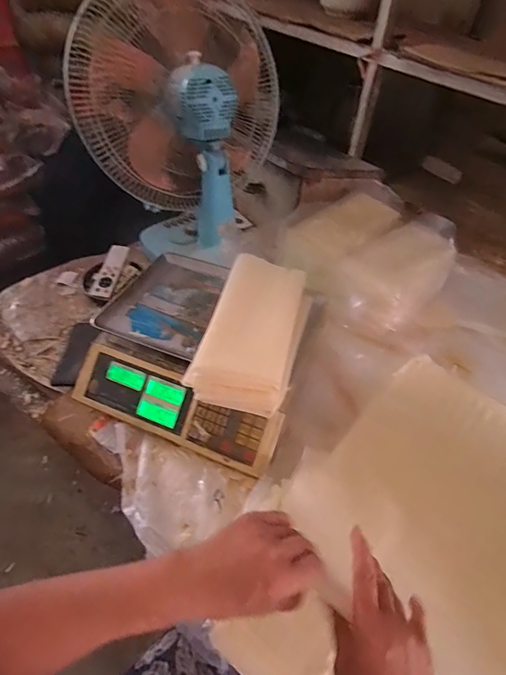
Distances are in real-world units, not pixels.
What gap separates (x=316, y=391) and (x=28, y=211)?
4.510 ft

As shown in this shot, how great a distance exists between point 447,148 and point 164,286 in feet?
3.791

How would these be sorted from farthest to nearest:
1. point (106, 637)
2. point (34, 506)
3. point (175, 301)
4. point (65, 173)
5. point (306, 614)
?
point (65, 173) → point (34, 506) → point (175, 301) → point (306, 614) → point (106, 637)

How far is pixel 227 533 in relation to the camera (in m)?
0.343

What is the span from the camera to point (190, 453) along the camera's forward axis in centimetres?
58.8

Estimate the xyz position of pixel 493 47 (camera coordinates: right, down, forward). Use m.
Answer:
(0.647, -0.780, 1.071)

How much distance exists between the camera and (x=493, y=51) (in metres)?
1.074

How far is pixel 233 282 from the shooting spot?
60.4 centimetres

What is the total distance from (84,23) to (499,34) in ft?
3.415

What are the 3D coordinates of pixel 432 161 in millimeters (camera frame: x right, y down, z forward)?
(604, -593, 1340)

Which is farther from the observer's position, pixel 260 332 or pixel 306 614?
pixel 260 332

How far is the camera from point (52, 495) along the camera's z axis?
1027 millimetres

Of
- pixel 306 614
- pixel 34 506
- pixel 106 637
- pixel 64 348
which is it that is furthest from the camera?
pixel 34 506

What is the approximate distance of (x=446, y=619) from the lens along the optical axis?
0.445 m

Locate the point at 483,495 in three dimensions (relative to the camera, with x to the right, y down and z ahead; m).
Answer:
(0.319, 0.219, 0.552)

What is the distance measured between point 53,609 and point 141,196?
760 millimetres

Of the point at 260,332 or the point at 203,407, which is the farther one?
the point at 203,407

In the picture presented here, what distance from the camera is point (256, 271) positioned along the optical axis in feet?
2.036

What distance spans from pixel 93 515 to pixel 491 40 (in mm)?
1618

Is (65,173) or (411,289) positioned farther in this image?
(65,173)

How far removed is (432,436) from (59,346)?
0.678 metres

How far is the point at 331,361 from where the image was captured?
0.700 metres

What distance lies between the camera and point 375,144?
55.07 inches
